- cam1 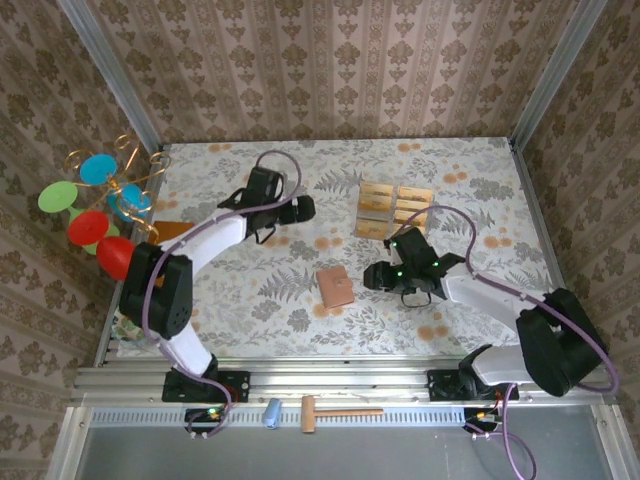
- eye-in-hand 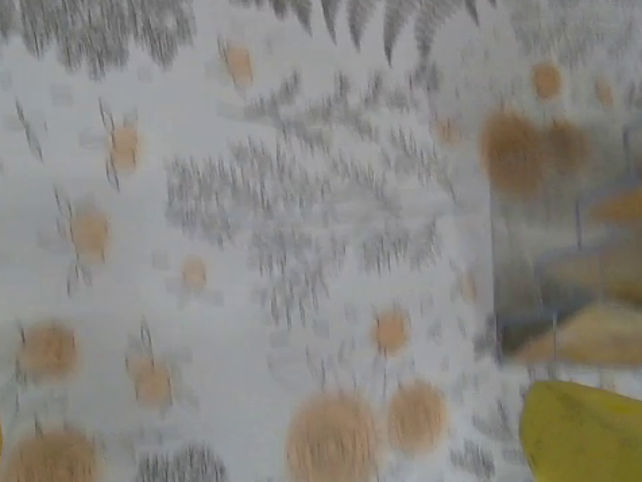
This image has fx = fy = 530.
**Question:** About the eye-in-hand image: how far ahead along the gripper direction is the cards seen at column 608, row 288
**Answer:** 4.2 in

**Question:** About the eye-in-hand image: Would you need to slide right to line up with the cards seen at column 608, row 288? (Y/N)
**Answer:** Y

